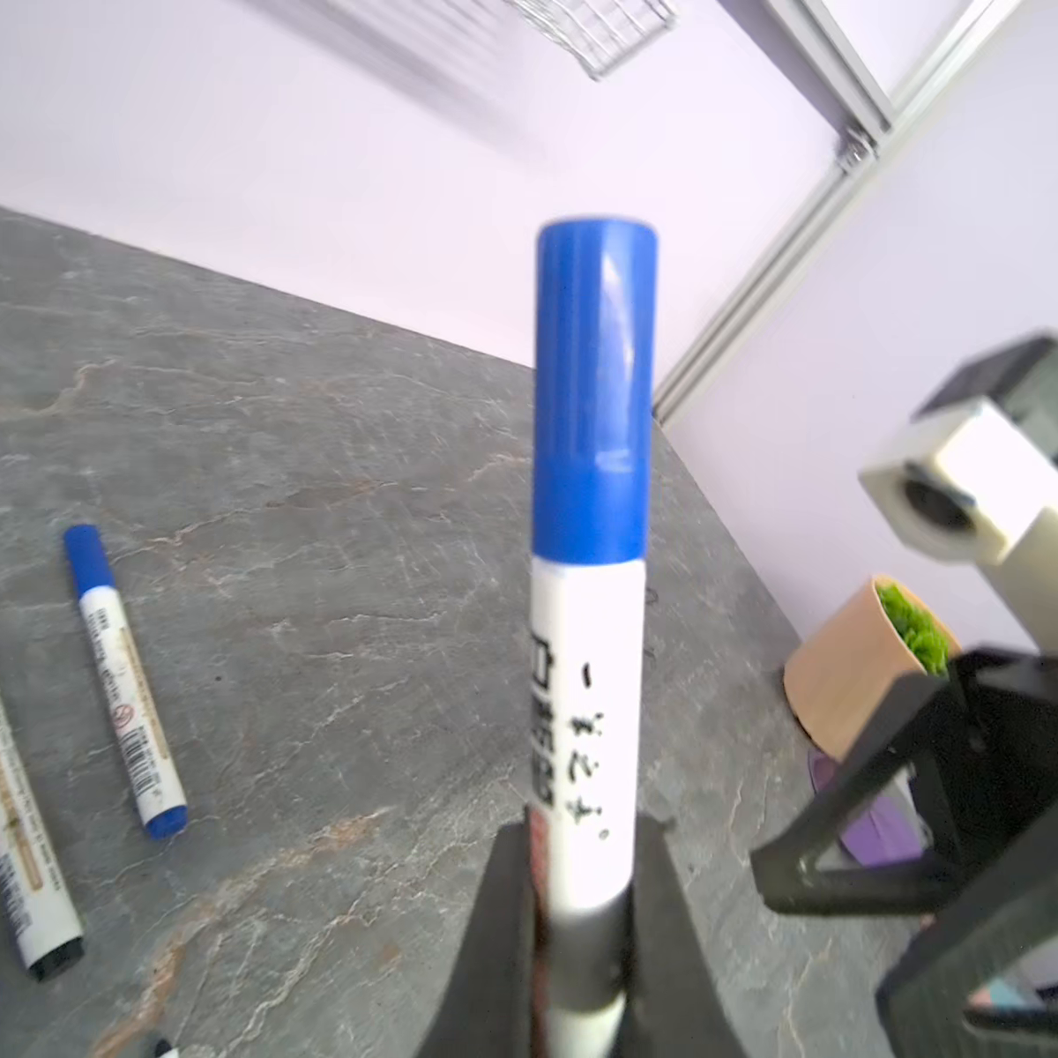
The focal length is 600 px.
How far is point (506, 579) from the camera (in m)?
0.432
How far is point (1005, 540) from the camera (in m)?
0.136
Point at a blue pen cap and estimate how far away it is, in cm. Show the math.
Location: (85, 553)
Opposite edges: (77, 524), (95, 586)
Apparent size = √((95 - 77)² + (586 - 524)²) = 65 px
Actual size ≈ 3.0 cm
Depth = focal length · actual size / apparent size = 600 · 3.0 / 65 = 27.7 cm
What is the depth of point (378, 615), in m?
0.347
